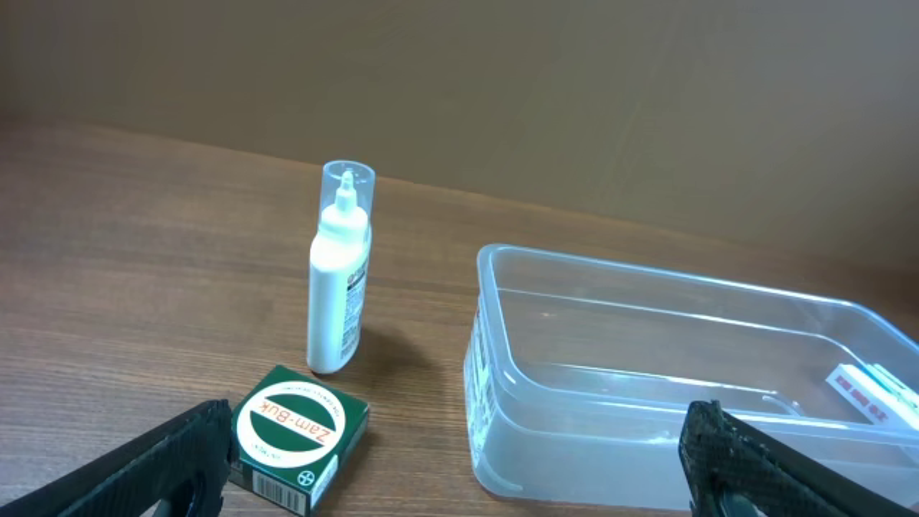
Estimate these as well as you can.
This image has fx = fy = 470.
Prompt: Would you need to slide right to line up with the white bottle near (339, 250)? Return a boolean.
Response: false

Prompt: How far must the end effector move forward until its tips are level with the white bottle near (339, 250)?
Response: 171 mm

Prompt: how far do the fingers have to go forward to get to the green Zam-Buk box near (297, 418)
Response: 118 mm

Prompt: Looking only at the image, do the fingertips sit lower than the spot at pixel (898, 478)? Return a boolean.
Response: false

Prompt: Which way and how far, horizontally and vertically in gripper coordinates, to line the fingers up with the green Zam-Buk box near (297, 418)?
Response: 88 mm to the left, 117 mm down

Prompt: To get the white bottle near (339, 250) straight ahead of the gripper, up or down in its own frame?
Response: down

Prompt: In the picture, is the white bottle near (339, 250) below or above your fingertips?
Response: above

